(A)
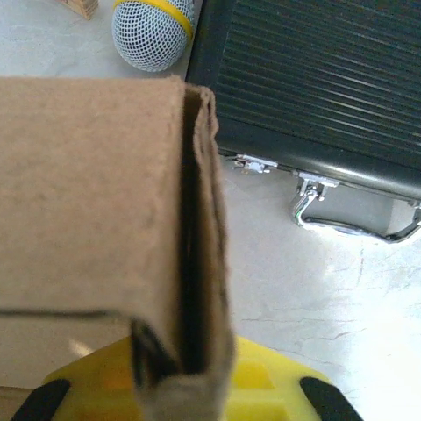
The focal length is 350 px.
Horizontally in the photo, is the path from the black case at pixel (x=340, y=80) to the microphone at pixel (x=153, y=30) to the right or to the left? left
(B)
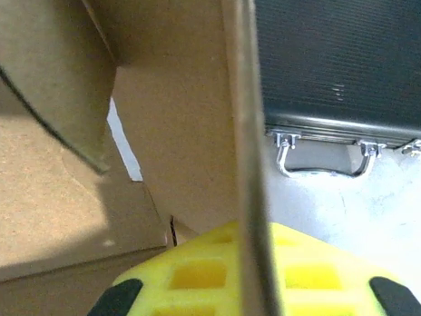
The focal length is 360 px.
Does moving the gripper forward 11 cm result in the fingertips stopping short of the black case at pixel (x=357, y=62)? yes
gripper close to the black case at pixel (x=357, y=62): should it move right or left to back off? left
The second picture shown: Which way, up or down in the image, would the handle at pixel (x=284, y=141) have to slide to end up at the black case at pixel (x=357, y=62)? up
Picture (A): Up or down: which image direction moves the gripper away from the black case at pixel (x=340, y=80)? down
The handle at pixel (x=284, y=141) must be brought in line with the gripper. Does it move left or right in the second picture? left
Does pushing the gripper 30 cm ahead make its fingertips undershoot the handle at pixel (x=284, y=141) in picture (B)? no
